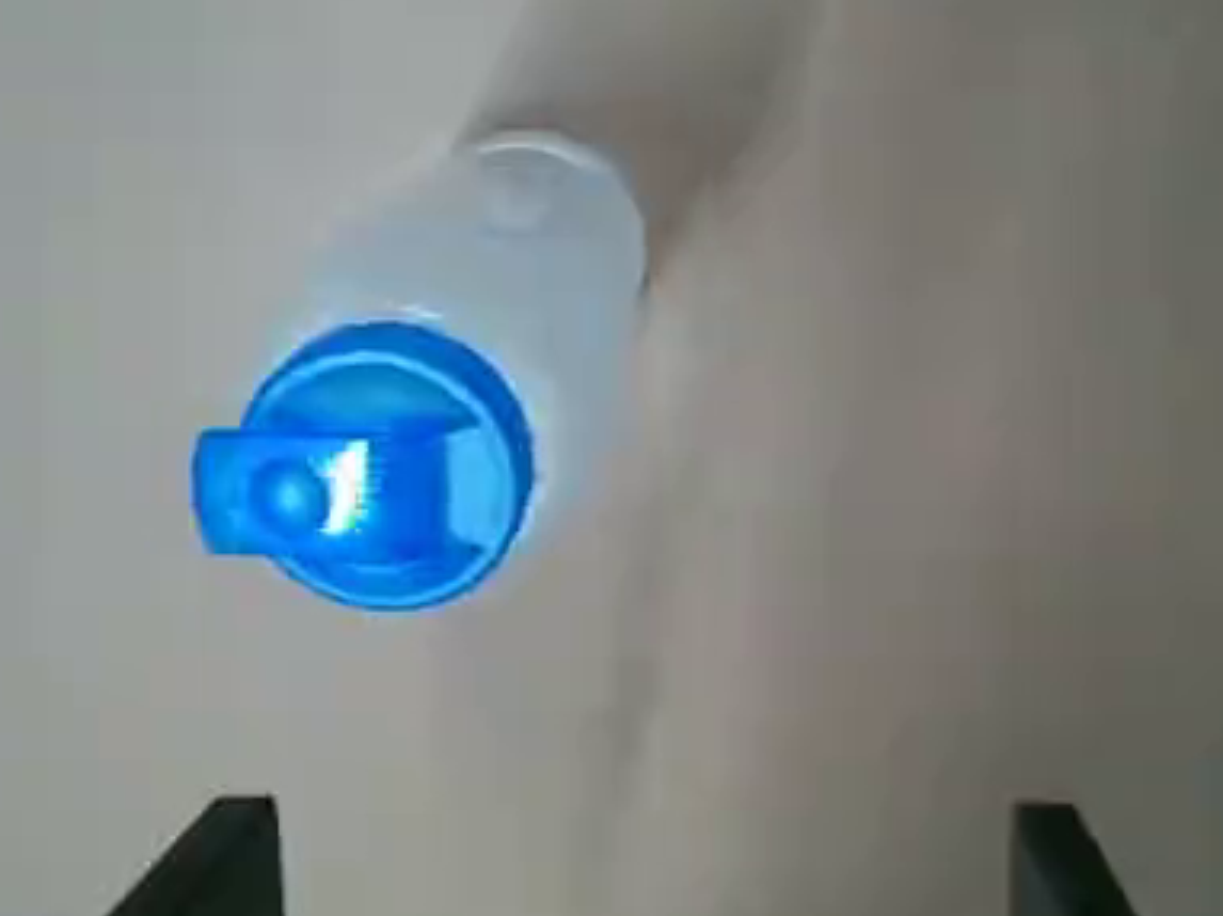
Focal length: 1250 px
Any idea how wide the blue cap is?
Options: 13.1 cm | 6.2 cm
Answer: 6.2 cm
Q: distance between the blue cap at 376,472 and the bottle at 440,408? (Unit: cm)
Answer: 1.8 cm
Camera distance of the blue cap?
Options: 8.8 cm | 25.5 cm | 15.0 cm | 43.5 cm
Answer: 25.5 cm
